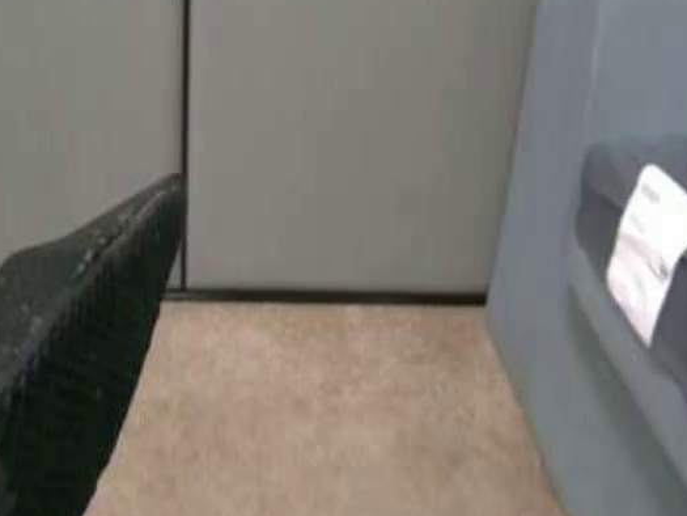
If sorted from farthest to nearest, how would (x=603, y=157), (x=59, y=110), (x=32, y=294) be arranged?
(x=59, y=110) > (x=603, y=157) > (x=32, y=294)

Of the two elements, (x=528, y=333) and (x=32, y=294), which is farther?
(x=528, y=333)

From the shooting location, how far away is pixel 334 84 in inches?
29.52

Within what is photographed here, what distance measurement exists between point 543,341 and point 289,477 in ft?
0.92

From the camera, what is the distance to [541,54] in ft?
2.18

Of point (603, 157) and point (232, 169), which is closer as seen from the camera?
point (603, 157)

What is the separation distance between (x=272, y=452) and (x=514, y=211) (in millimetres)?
339

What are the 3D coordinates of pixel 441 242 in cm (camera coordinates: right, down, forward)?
(13.2, -1.6, 85.4)

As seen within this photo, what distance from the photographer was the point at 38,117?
0.73m

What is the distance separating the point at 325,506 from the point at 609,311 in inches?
11.88

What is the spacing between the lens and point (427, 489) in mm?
657

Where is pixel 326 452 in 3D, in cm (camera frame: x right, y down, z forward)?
(-1.6, 14.9, 68.0)

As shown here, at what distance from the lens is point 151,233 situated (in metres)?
0.11

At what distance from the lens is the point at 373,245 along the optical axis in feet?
2.77

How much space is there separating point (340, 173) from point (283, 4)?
17.3 cm

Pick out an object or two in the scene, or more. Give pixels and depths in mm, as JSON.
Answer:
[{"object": "white tag", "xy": [656, 244], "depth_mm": 445}]

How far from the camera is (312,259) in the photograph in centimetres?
84.2

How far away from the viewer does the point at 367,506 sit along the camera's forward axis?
636 mm
